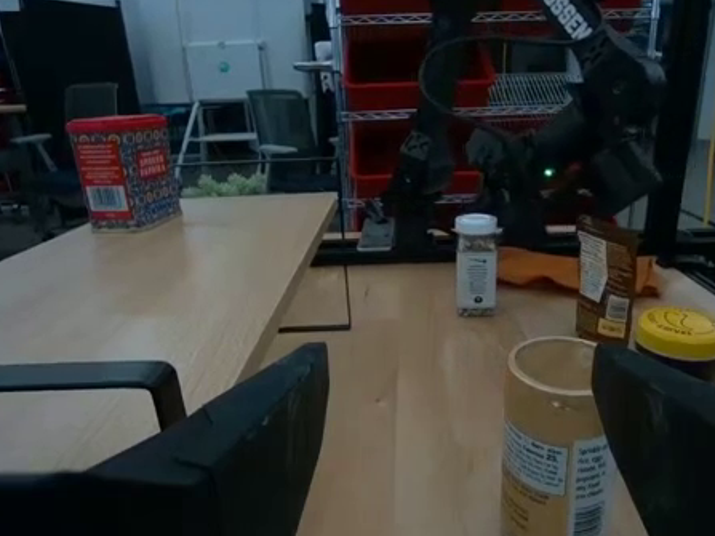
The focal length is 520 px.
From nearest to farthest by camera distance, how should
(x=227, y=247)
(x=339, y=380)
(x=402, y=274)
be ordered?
(x=227, y=247)
(x=339, y=380)
(x=402, y=274)

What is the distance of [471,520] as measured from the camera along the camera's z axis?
298mm

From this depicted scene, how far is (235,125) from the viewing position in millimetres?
4990

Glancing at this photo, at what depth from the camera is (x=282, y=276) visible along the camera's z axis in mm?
294

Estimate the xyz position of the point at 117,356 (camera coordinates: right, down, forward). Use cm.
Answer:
(-9.3, 3.5, 21.4)

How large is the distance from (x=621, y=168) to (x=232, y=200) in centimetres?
39.5

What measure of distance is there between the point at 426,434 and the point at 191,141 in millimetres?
5061

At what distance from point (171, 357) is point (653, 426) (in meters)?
0.177

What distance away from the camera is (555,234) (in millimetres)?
773

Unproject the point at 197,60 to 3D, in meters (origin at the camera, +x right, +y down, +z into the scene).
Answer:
(-1.404, -1.847, 4.803)

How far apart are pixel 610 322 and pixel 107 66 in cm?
421.1

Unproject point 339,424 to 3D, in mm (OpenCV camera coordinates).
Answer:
(-13, 121, 401)

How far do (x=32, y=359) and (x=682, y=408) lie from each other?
227 millimetres

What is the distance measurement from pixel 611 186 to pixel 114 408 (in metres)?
0.512

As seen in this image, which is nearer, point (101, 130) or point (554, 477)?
point (554, 477)

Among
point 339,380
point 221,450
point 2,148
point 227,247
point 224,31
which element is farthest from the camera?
point 224,31

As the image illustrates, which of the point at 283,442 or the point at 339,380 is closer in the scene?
the point at 283,442

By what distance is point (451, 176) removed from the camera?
72.3cm

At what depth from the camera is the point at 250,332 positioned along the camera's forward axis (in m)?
0.227

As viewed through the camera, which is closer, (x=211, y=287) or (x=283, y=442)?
(x=283, y=442)

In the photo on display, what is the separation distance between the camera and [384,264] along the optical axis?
75.5 centimetres

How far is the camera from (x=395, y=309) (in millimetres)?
600

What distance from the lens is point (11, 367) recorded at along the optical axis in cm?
14.7
